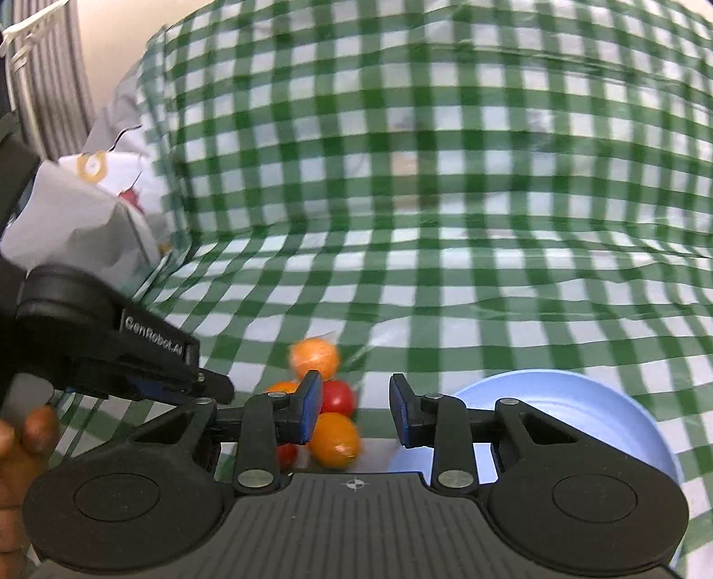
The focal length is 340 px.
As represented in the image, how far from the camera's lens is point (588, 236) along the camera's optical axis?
14.45 inches

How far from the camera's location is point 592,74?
0.30 metres

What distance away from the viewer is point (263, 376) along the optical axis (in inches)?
10.90

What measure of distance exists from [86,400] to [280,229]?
1.145 ft

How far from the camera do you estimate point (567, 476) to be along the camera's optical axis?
0.05m

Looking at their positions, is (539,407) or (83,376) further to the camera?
(539,407)

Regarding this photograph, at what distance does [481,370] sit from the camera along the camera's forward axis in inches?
9.74

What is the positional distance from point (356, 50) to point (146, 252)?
40.4 cm

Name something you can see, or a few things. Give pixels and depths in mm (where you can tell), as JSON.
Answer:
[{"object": "white printed bag", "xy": [87, 214], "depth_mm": 318}, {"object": "white rack", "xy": [40, 24]}, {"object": "light blue plate", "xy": [564, 391], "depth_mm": 199}]

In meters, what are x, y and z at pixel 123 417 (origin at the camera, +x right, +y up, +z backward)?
(-0.214, -0.115, -0.240)

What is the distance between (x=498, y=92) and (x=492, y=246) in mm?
202

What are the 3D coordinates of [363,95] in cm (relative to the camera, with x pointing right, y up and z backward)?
(0.9, 24.4, -37.7)

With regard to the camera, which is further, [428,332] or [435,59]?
[435,59]

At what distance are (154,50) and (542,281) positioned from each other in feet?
2.20

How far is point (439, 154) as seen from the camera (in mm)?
401

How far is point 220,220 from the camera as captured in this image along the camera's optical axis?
489 millimetres

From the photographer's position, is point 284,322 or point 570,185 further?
point 570,185

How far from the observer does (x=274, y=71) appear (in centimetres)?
38.6
